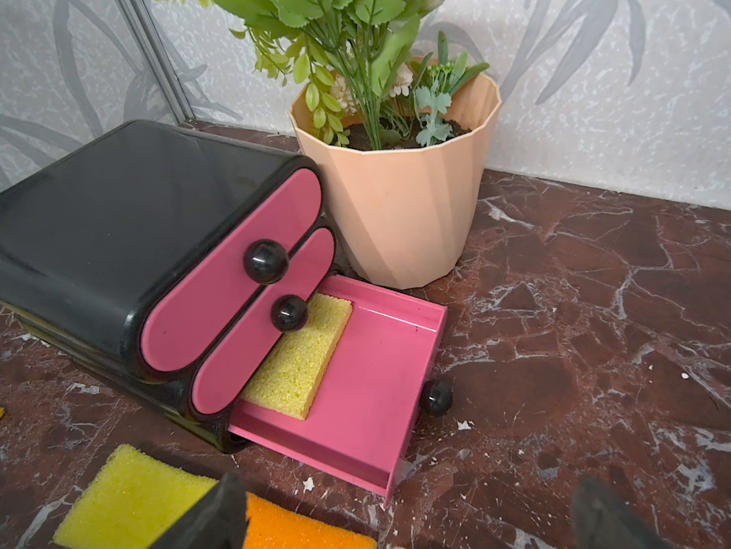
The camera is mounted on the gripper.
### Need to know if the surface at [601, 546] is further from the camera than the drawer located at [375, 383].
No

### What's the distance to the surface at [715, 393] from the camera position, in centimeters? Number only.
30.1

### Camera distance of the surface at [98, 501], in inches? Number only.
12.3

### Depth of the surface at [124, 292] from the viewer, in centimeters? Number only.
22.1

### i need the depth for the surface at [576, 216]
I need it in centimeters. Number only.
47.5

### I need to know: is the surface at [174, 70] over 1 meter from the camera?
No

